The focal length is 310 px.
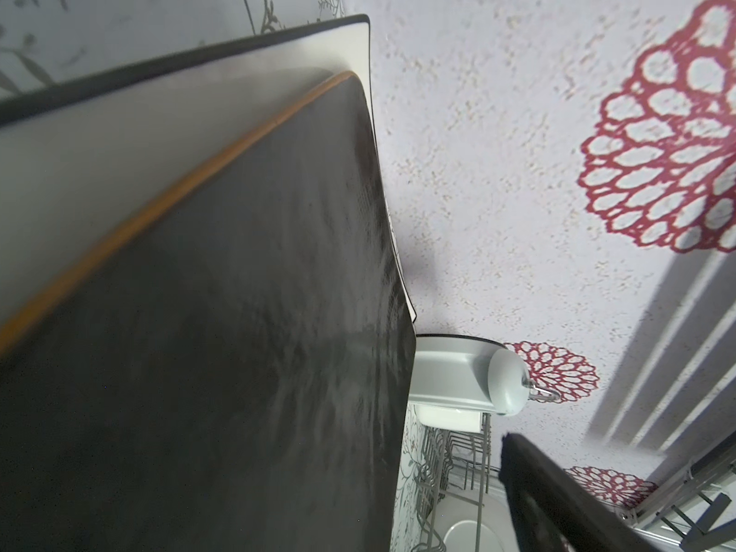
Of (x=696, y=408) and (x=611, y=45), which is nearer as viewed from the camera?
(x=611, y=45)

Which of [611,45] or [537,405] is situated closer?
[611,45]

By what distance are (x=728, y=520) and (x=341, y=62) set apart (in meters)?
0.732

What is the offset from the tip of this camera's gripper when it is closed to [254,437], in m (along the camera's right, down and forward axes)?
(-0.035, -0.002, 0.003)

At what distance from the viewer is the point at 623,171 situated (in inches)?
10.07

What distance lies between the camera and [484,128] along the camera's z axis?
10.56 inches

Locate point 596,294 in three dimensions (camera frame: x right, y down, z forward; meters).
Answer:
(0.254, 0.019, 0.346)

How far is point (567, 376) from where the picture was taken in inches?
18.15

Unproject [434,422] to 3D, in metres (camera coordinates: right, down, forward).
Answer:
(0.083, 0.173, 0.392)

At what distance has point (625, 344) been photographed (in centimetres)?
38.1

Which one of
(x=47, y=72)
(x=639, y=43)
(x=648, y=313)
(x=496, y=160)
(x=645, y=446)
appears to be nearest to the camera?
(x=47, y=72)

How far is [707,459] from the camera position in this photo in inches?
18.17

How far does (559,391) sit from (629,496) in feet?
1.194

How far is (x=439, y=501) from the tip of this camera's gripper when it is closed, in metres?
0.541

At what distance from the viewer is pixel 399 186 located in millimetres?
337

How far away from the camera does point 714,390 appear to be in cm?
37.9

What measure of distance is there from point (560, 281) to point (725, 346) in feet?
0.575

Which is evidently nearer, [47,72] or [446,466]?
[47,72]

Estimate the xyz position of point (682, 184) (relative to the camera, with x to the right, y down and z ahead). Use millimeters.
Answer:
(250, -68, 248)

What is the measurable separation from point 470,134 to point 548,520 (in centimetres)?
26.9

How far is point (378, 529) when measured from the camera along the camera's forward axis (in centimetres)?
15.6

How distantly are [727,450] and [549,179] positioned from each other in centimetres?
46.7

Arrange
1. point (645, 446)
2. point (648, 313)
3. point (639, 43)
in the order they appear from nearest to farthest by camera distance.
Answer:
point (639, 43)
point (648, 313)
point (645, 446)

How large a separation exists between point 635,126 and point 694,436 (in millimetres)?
462

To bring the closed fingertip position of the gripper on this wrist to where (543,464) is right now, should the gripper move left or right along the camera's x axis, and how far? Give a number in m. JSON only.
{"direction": "right", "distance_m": 0.043}

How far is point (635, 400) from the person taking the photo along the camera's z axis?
0.443 meters

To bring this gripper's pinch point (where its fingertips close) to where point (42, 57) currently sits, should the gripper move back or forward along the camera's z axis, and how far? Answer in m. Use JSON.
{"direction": "back", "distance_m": 0.027}
